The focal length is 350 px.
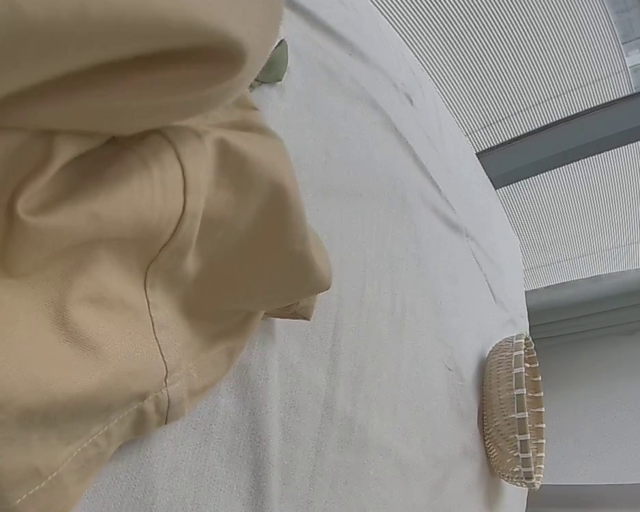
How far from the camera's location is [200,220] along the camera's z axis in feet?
0.400

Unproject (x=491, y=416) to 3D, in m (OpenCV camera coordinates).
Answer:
(0.283, 0.231, 0.520)

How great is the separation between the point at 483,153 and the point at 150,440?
1.618 meters

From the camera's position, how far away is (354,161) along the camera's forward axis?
1.360 feet

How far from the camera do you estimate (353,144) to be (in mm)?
429

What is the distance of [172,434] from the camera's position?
0.152m

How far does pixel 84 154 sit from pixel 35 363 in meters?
0.058

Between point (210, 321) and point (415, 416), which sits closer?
point (210, 321)

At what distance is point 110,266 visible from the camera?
0.097 m

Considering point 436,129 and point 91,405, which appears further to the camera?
point 436,129

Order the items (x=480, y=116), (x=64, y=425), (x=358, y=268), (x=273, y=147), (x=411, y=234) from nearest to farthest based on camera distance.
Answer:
(x=64, y=425) < (x=273, y=147) < (x=358, y=268) < (x=411, y=234) < (x=480, y=116)

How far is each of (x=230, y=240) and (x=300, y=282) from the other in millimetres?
49

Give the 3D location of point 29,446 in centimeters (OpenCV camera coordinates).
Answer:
(-7.8, 5.0, 6.4)

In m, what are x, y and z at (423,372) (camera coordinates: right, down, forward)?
(0.125, 0.128, 0.405)

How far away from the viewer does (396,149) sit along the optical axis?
53.6 cm

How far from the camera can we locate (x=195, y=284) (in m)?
0.144

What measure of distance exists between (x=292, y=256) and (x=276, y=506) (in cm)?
16.1

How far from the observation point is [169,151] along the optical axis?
0.102 metres

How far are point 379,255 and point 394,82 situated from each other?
46.2 centimetres

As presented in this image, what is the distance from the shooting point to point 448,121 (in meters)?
1.085

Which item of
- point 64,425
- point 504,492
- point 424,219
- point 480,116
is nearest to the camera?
point 64,425

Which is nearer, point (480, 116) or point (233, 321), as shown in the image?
point (233, 321)
